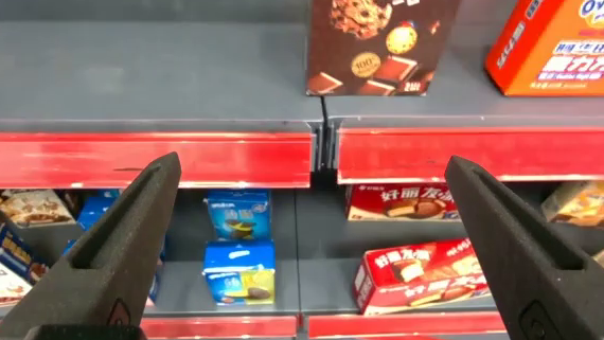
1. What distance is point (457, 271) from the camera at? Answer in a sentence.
The distance from the camera to point (457, 271) is 478mm.
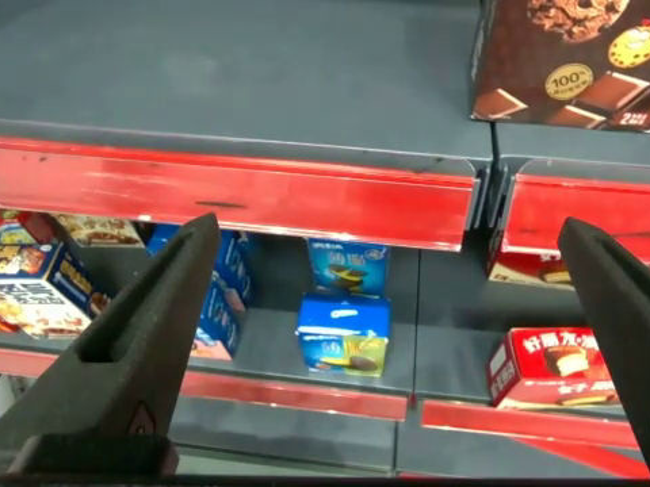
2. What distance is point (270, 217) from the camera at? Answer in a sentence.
The distance from the camera to point (270, 217) is 226mm.
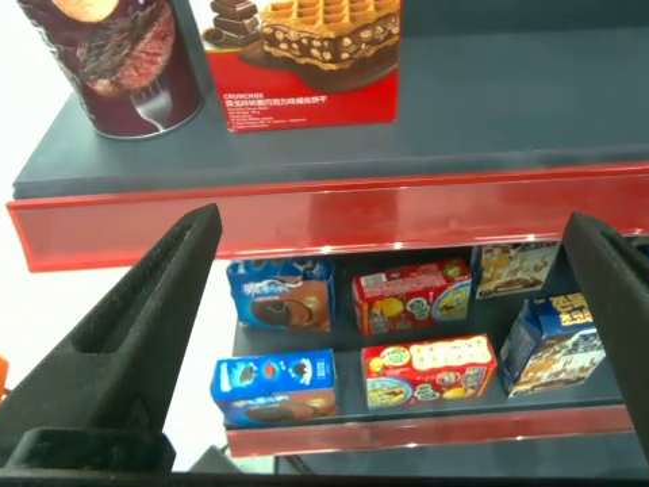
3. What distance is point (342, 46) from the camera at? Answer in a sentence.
The distance from the camera to point (342, 46) is 194mm.
